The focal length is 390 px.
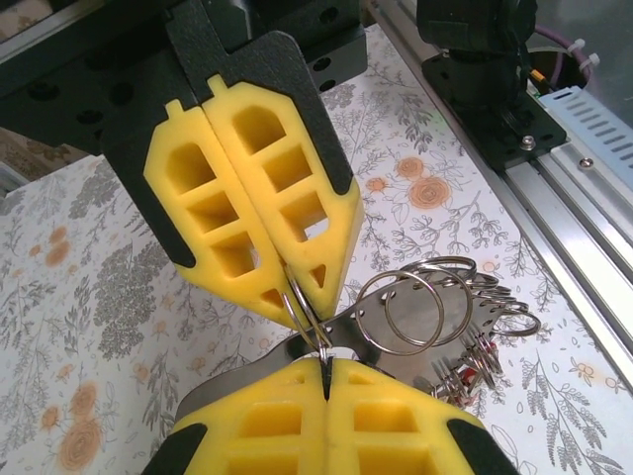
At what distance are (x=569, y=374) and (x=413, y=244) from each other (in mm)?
150

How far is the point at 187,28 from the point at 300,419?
0.085 metres

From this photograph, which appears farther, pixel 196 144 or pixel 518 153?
pixel 518 153

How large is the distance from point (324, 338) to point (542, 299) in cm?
25.0

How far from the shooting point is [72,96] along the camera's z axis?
0.317ft

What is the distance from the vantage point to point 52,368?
412 mm

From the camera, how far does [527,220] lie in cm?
32.5

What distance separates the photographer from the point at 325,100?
0.514 meters

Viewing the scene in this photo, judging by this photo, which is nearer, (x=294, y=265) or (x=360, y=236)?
(x=294, y=265)

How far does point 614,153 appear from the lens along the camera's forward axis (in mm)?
330

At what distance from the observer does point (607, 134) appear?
34.4cm

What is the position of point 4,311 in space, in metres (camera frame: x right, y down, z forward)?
(-0.411, 0.095, 0.497)

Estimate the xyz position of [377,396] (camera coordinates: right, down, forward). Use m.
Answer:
(0.011, 0.030, 0.072)

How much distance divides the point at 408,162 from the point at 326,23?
30.1cm

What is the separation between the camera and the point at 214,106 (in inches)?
3.47

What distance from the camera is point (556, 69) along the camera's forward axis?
40.9 centimetres

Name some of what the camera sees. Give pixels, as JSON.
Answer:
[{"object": "keys", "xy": [482, 348]}, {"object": "keyring", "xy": [376, 322]}]

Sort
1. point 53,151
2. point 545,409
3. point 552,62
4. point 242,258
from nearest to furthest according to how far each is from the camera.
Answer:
point 242,258
point 545,409
point 552,62
point 53,151
